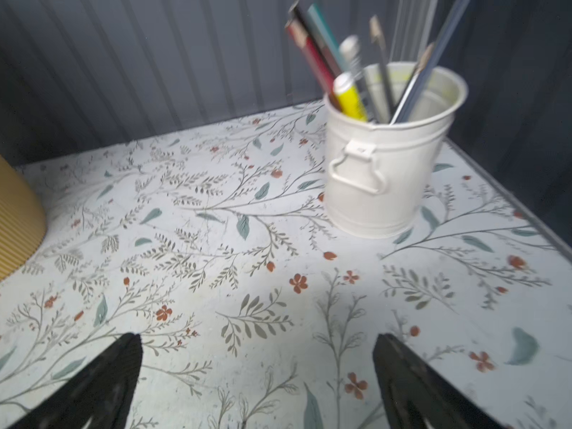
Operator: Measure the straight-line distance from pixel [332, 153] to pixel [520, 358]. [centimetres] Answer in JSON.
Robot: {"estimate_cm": 17.8}
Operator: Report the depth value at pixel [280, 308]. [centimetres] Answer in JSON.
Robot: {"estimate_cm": 20.9}
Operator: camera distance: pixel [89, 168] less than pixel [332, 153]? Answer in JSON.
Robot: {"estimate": false}
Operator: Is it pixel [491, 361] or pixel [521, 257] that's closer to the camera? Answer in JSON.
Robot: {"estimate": "pixel [491, 361]"}
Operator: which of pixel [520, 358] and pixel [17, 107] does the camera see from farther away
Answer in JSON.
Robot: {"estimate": "pixel [17, 107]"}
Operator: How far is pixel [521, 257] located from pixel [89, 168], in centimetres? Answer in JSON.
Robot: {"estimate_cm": 57.6}
